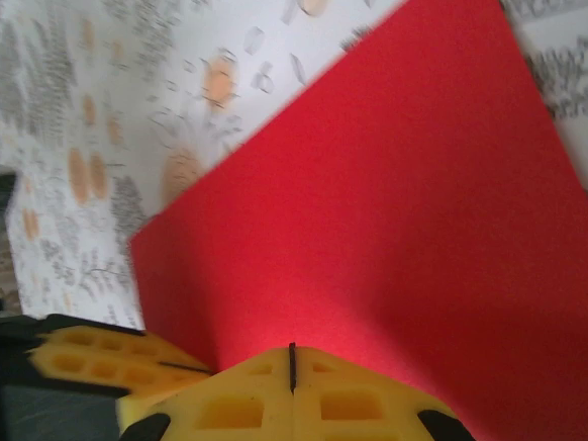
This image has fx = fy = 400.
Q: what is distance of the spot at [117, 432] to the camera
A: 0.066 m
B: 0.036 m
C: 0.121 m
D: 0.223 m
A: C
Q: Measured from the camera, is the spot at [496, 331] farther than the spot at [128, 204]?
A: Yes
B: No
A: B
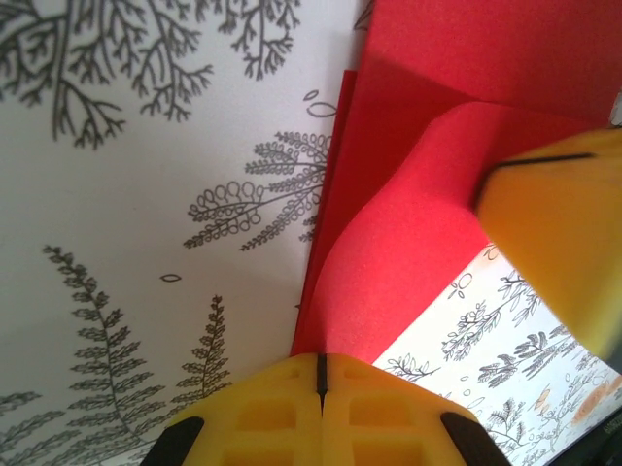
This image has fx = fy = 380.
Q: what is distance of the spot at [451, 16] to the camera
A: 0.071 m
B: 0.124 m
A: A
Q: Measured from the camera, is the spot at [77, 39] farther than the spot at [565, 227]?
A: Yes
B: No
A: B
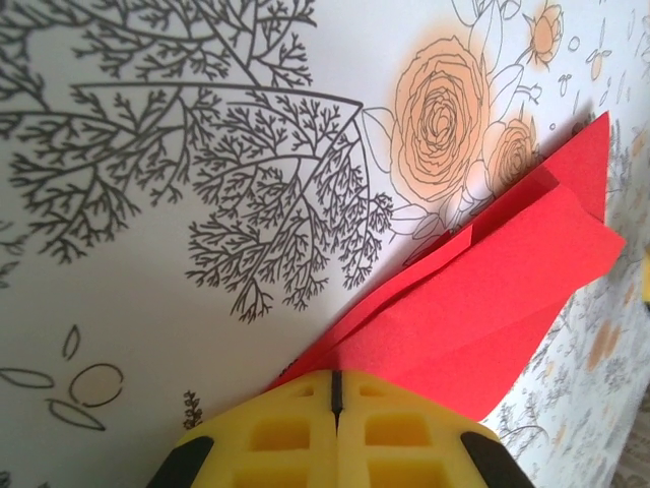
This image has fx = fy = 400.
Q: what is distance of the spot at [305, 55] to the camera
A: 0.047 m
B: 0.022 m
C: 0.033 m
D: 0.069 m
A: D
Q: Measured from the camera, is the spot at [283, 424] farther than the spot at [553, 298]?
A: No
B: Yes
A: A
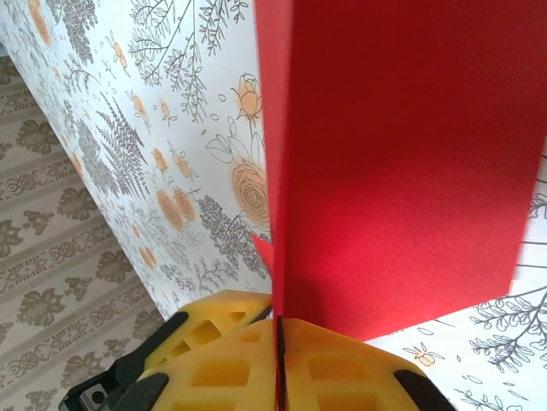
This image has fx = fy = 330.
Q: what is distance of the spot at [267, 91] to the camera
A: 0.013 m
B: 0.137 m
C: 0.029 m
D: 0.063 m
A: B
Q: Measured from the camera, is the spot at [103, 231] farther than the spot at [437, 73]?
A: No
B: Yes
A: B
